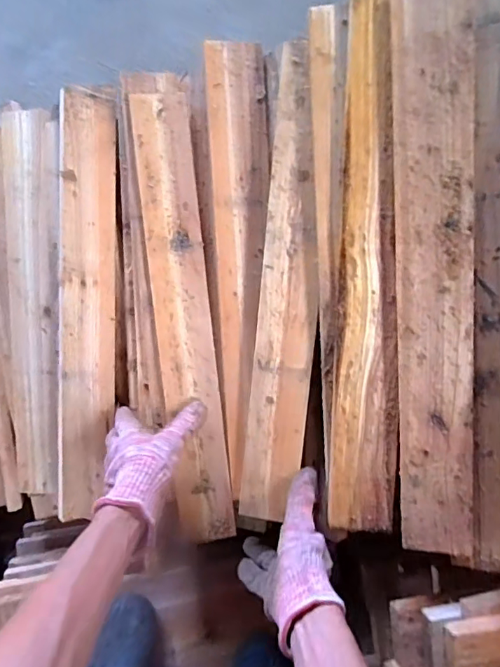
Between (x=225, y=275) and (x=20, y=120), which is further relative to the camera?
(x=20, y=120)

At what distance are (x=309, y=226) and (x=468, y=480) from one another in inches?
10.99

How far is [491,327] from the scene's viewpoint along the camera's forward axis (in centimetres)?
41.7

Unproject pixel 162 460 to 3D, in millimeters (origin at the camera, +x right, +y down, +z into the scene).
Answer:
(-83, 122, 451)

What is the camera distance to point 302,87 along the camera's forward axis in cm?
45.6

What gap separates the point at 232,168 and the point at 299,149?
83mm

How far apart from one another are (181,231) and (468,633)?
0.475 metres

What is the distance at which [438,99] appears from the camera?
38.6cm

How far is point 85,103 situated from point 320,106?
0.972ft

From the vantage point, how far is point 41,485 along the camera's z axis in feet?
2.042

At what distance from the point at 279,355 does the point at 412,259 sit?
0.163 m

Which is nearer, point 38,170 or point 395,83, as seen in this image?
point 395,83

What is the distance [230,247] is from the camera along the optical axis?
518 millimetres

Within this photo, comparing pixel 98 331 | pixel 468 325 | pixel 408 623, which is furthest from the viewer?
pixel 98 331

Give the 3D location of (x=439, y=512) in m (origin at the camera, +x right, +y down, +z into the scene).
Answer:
(0.175, 0.165, 0.435)

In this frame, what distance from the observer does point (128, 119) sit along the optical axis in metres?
0.523

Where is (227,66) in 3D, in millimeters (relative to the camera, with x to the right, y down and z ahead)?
(-24, -285, 503)

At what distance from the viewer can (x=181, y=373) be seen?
1.729ft

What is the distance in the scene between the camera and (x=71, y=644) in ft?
0.993

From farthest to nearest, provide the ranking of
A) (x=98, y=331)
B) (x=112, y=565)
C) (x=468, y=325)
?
(x=98, y=331)
(x=468, y=325)
(x=112, y=565)

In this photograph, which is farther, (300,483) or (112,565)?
(300,483)

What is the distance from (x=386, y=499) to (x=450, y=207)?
0.279m

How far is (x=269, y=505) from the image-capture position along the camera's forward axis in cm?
51.0
